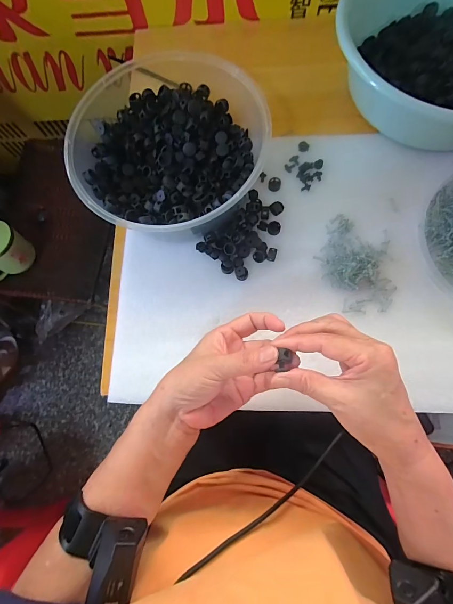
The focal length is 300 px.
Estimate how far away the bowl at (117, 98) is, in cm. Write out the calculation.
Edge pixels: (64, 145), (269, 145)
True size ≈ 26.6 cm
Size in pixels = 269 - 64 = 205 px
Depth = focal length × true size / size in pixels = 300 × 26.6 / 205 = 38.9 cm
